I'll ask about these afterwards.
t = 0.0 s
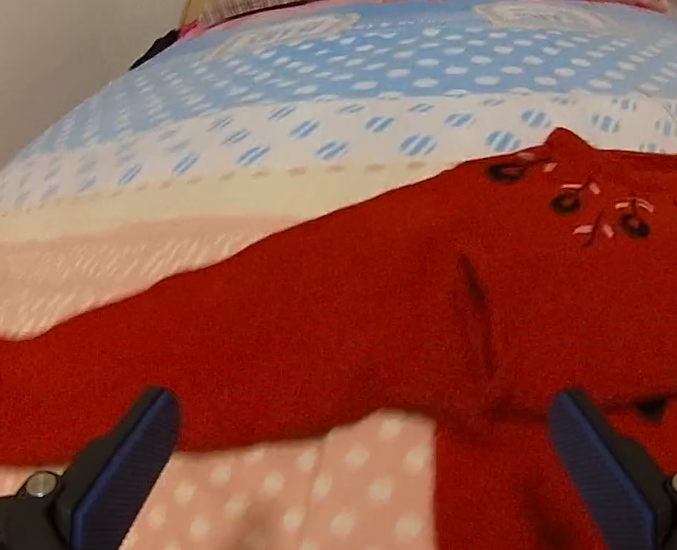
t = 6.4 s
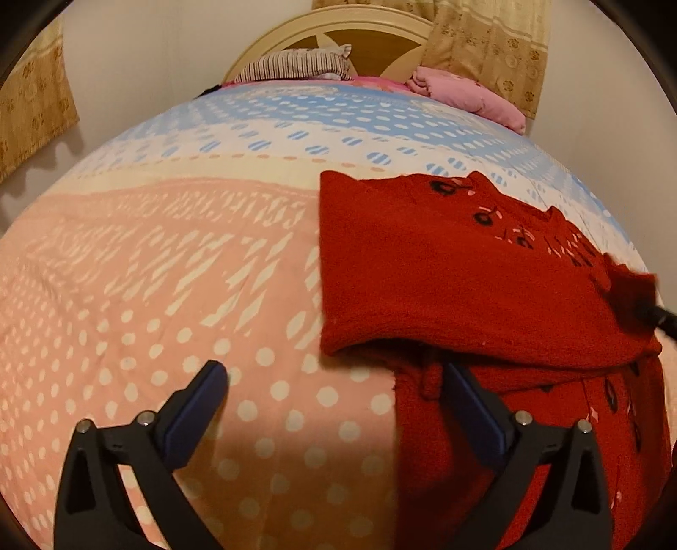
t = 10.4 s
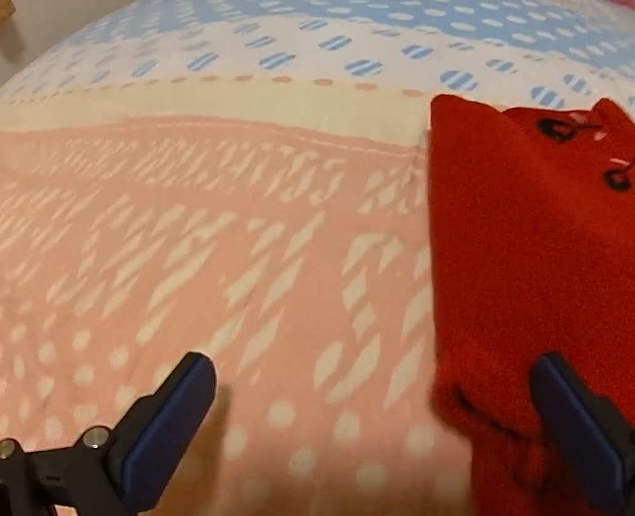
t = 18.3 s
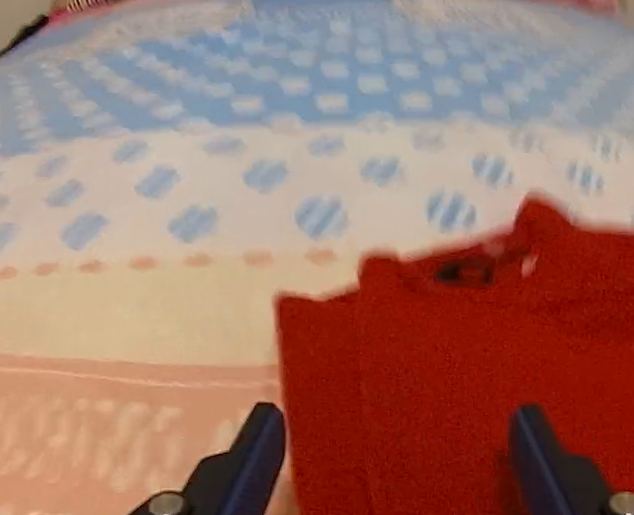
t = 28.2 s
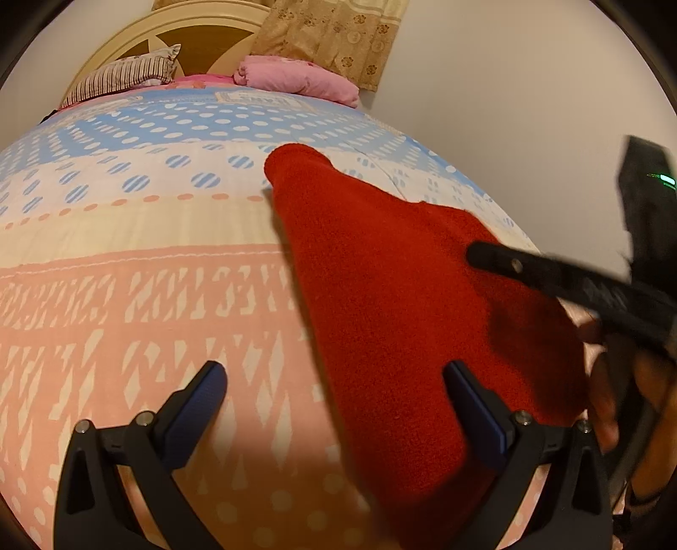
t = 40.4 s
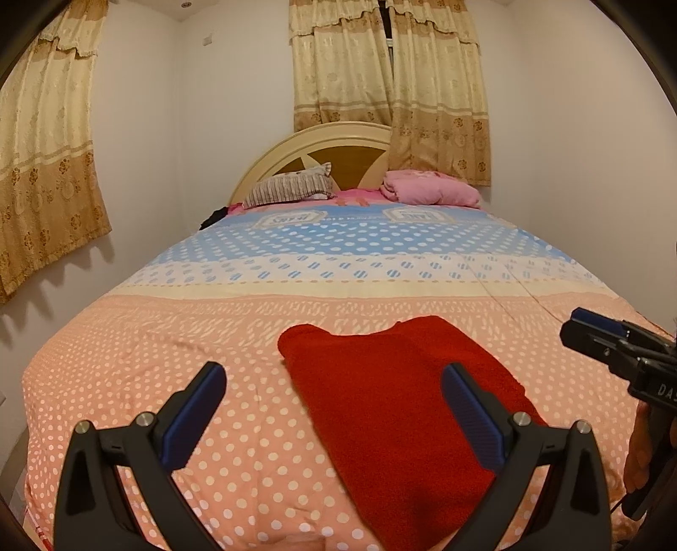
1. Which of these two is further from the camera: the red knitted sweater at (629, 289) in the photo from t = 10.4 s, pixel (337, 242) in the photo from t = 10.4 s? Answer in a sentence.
It's pixel (337, 242) in the photo from t = 10.4 s.
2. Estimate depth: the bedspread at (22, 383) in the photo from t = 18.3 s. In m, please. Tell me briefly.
0.191 m, roughly.
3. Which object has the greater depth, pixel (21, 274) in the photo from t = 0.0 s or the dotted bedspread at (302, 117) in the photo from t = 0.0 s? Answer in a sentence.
The dotted bedspread at (302, 117) in the photo from t = 0.0 s is the farther one.
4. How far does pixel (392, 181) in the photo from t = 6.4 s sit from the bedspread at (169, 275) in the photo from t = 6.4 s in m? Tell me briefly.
0.207 m or so.
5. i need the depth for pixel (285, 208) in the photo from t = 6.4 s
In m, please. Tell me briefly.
Close to 0.198 m.
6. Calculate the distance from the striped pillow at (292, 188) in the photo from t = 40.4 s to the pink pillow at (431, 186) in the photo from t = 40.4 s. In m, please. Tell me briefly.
approx 0.866 m
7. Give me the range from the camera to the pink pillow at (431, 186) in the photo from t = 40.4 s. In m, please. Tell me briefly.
Looks like 1.321 m.
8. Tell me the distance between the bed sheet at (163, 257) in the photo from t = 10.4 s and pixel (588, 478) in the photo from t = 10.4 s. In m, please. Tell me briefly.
Approximately 0.180 m.
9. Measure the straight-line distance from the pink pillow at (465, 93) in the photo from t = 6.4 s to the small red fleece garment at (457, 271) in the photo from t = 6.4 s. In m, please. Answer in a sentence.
That's roughly 1.195 m.
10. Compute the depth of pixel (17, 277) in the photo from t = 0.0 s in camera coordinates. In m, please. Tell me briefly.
About 0.335 m.
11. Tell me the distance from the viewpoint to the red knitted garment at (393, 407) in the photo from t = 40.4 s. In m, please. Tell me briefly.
0.216 m, roughly.
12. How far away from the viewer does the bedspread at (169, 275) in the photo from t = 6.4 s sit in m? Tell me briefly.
0.149 m, roughly.
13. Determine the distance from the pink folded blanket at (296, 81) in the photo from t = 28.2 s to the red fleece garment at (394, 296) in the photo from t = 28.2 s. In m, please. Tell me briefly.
Somewhere around 1.129 m.
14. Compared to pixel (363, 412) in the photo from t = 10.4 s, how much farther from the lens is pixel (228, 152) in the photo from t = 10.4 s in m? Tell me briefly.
About 0.095 m further away.
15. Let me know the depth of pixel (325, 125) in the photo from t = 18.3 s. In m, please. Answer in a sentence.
The camera is 0.362 m from pixel (325, 125) in the photo from t = 18.3 s.
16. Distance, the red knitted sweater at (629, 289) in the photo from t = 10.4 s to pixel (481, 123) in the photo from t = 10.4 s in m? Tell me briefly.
About 0.108 m.
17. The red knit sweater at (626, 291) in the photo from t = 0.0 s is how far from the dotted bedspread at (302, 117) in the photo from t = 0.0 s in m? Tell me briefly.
Just about 0.350 m.
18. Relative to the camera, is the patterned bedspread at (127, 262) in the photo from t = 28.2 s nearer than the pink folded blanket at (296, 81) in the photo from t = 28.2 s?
yep
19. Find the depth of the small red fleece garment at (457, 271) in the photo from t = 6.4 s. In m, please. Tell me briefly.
About 0.139 m.
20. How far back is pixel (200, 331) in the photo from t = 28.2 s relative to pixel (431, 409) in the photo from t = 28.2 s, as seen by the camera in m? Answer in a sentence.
Pixel (200, 331) in the photo from t = 28.2 s is farther by 0.034 m.
